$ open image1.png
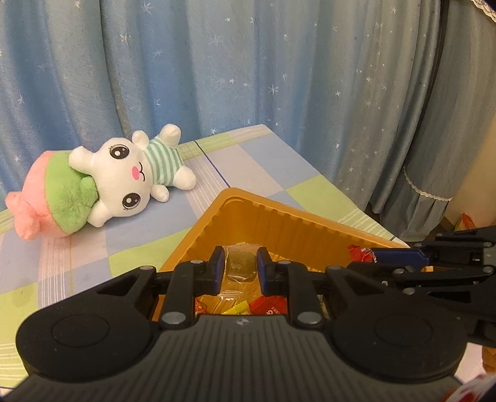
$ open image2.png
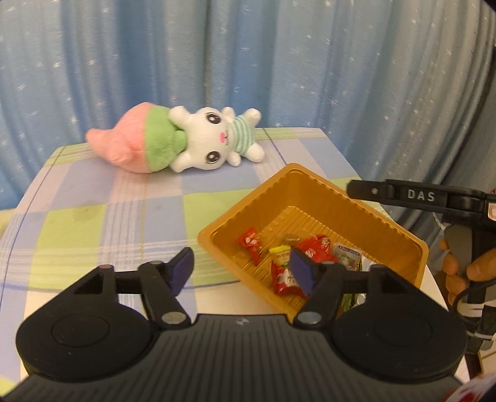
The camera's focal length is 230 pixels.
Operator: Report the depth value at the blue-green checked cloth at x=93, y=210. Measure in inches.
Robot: Roughly 14.5 inches from the viewpoint.
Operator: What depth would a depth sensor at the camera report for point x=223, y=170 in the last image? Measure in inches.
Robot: 18.5 inches or so.
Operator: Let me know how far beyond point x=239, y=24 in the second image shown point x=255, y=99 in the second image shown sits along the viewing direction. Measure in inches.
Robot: 6.7 inches.
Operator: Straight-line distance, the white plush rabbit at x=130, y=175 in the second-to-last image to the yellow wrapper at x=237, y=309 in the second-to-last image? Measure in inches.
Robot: My estimate is 9.1 inches.
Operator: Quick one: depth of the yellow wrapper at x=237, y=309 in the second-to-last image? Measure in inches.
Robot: It's 9.1 inches away.
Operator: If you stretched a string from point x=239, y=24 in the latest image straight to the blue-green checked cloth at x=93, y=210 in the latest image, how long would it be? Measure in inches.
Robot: Looks like 22.2 inches.
